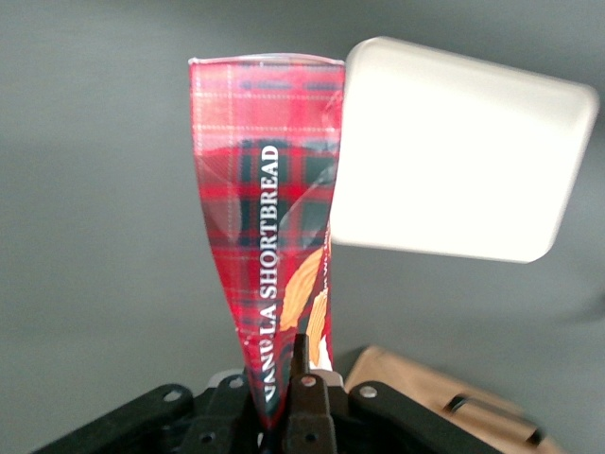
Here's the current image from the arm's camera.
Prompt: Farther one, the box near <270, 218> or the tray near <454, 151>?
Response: the tray

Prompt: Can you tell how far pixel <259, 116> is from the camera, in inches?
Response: 3.5 in

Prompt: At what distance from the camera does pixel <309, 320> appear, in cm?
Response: 15.6 cm

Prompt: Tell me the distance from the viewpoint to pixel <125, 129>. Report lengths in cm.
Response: 43.4 cm

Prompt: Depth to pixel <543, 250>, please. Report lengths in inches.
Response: 23.4 in

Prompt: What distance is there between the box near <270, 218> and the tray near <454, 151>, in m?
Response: 0.492 m

